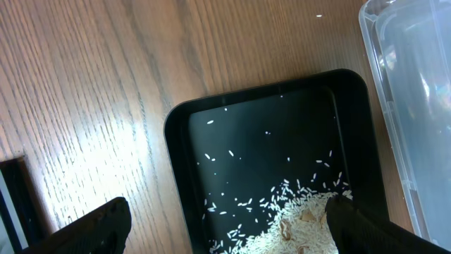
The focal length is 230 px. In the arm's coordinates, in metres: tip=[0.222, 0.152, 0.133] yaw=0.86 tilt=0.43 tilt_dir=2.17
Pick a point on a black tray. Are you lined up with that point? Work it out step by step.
Black tray: pixel (312, 111)
Spot straight below the gripper: (210, 154)
Offset right in the image ≈ 0.110 m
Offset up in the image ≈ 0.045 m
Image right, in the arm's axes = (cos(yaw), sin(yaw)) = (cos(0.86), sin(0.86)) = (0.652, 0.758)
Image up, in the arm's axes = (-sin(yaw), cos(yaw)) = (-0.758, 0.652)
Move = offset right * image right + offset up * image up = 0.110 * (0.652, 0.758) + 0.045 * (-0.758, 0.652) = (0.038, 0.113) m
Goal = tip + move = (0.222, 0.152) + (0.038, 0.113) = (0.260, 0.265) m
Distance to move = sqrt(0.038^2 + 0.113^2) = 0.119 m
Lined up (within 0.02 m)? 0.119 >= 0.02, so no
